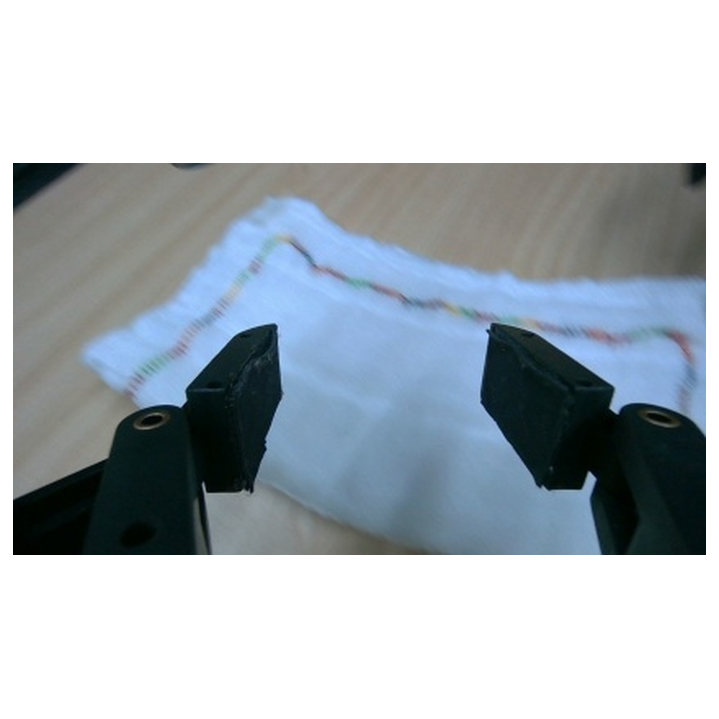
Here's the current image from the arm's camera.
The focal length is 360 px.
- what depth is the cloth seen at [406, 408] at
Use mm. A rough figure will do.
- ~158 mm
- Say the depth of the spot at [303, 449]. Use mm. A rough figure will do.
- ~157 mm
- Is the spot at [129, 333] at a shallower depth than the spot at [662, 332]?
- No
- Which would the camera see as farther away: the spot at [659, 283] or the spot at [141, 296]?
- The spot at [141, 296]
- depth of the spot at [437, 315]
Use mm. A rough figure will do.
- ~184 mm
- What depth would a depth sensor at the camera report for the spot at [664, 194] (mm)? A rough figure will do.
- ~210 mm
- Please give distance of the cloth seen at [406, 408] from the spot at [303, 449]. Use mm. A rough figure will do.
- ~49 mm
